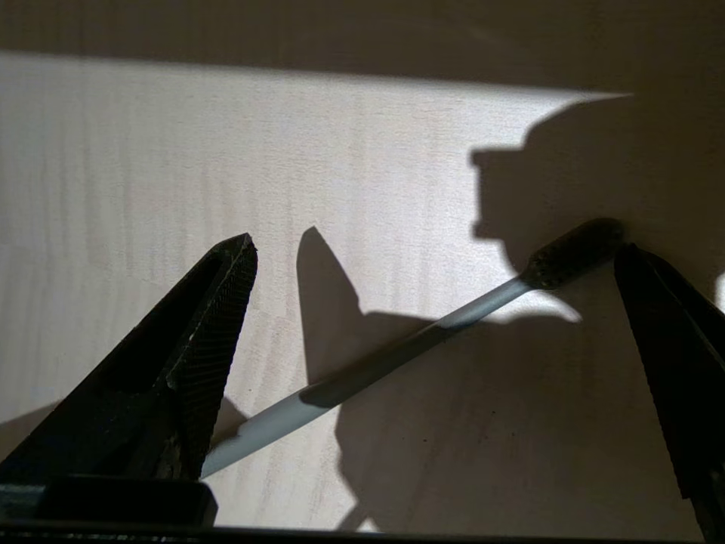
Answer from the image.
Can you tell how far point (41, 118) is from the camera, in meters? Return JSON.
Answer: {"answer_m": 0.202}
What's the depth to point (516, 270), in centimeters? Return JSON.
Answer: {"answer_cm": 13.4}
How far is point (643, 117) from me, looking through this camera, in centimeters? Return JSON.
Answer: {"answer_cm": 11.7}
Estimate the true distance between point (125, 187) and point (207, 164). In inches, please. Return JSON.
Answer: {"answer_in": 1.5}
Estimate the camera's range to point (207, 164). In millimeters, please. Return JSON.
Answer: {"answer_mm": 173}
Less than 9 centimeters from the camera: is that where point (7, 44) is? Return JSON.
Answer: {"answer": false}
